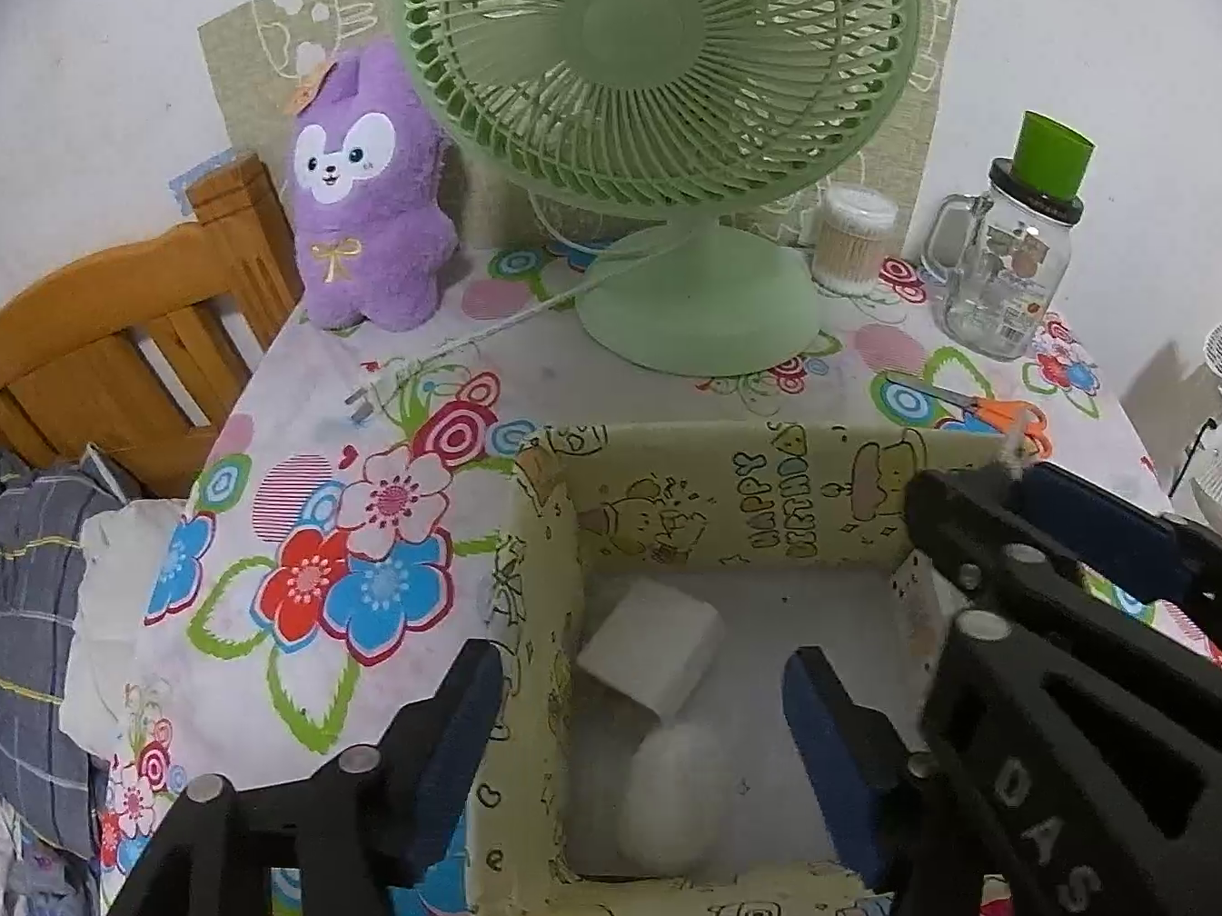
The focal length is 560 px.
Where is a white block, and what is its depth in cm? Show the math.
Location: (659, 640)
Opposite edges: (610, 615), (704, 673)
Span in the image = sqrt((704 - 610)^2 + (673 - 615)^2) = 110 px
Physical span: about 4.3 cm
Distance from the camera = focal length * physical span / span in the image = 560 * 4.3 / 110 = 21.9 cm
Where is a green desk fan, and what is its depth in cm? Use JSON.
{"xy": [674, 49], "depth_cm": 14.7}
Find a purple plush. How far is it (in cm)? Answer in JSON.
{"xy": [371, 229], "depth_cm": 31.5}
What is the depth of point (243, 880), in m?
0.052
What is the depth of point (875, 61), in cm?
15.0
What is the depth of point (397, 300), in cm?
35.5
